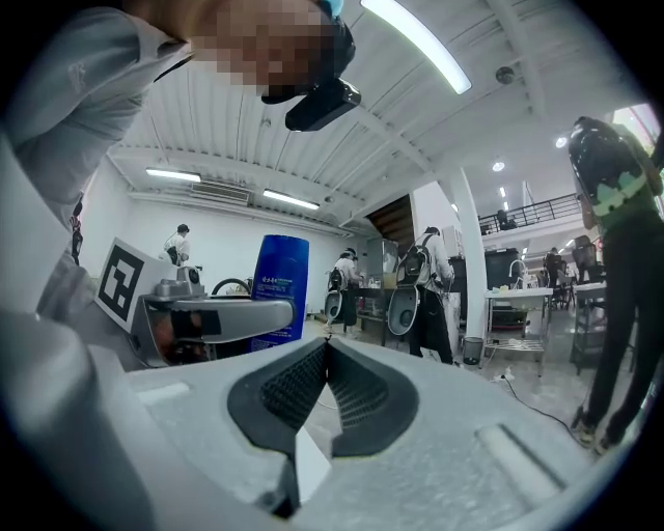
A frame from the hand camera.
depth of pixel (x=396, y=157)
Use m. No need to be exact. approx. 2.1 m
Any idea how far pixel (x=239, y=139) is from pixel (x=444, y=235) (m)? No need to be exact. approx. 4.2 m
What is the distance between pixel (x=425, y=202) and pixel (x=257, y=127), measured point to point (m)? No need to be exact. approx. 3.2 m
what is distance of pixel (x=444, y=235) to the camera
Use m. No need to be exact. approx. 2.9 m
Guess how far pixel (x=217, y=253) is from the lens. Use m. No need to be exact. approx. 3.3 m
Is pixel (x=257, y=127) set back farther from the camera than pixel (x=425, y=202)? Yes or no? no
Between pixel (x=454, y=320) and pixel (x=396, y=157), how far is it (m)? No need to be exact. approx. 2.4 m
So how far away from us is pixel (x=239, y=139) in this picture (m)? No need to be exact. approx. 1.8 m
